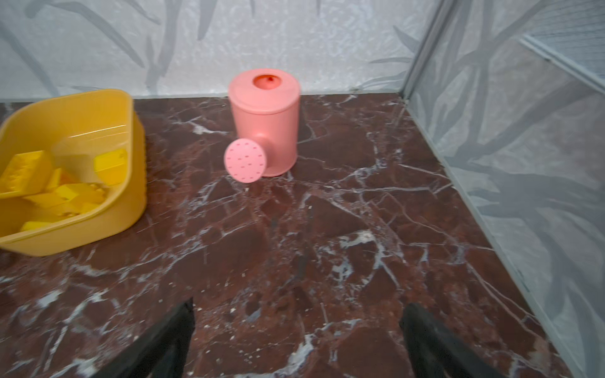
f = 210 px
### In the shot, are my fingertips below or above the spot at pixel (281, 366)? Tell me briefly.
The fingertips appear above the spot at pixel (281, 366) in the shot.

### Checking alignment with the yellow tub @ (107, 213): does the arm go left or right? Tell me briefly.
Should be left.

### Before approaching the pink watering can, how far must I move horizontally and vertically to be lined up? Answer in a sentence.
Shift 3.3 centimeters left and 4.1 centimeters up.

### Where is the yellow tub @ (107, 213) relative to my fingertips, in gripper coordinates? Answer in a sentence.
The gripper should go 20.9 centimeters left, 4.3 centimeters down and 14.5 centimeters forward.

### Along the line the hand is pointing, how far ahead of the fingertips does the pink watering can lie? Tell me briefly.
Still 21.0 centimeters.

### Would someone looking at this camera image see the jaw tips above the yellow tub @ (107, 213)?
No.

